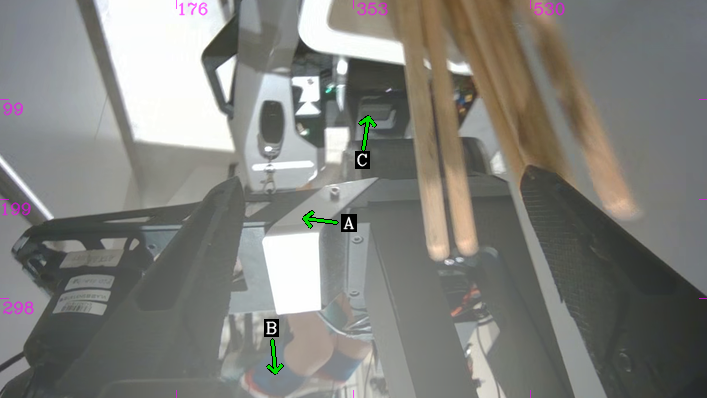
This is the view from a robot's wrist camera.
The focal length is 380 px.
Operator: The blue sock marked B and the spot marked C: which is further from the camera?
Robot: The blue sock marked B.
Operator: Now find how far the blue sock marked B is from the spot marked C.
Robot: Around 84.3cm.
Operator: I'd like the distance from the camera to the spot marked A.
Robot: Around 34.3cm.
